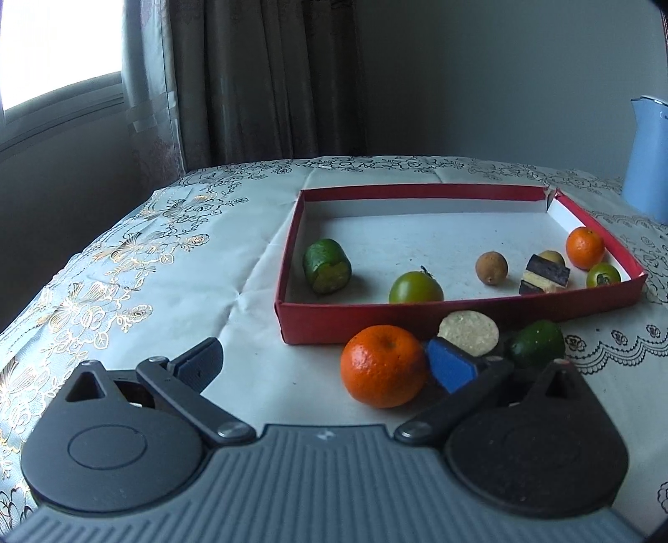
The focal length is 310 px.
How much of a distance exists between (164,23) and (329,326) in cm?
70.6

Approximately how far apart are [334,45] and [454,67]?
45.7cm

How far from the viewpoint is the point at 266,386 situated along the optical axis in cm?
16.6

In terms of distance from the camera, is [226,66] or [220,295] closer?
[220,295]

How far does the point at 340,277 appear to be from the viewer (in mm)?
216

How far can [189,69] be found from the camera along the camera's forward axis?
534mm

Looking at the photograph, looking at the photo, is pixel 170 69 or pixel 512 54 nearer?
pixel 170 69

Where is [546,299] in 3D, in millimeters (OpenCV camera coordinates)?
(139, 22, 159)

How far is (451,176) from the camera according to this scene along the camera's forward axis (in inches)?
17.51

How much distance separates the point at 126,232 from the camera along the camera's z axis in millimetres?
373

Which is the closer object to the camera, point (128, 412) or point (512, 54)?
point (128, 412)

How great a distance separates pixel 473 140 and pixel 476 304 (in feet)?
3.62

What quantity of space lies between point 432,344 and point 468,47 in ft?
3.93

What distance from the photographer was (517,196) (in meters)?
0.32

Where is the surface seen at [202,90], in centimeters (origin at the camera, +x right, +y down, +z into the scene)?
(-27.9, -39.4, 58.3)

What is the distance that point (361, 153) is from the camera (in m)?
1.27

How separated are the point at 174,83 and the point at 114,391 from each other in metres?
0.68

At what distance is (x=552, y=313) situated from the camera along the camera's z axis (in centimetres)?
17.0

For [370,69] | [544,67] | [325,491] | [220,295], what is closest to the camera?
[325,491]

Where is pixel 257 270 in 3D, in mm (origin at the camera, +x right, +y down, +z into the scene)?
(-59, 4, 266)

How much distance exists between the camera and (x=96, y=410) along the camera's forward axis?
5.5 cm

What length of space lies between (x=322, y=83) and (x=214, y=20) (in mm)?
551

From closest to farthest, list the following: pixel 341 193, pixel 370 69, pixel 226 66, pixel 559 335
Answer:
1. pixel 559 335
2. pixel 341 193
3. pixel 226 66
4. pixel 370 69
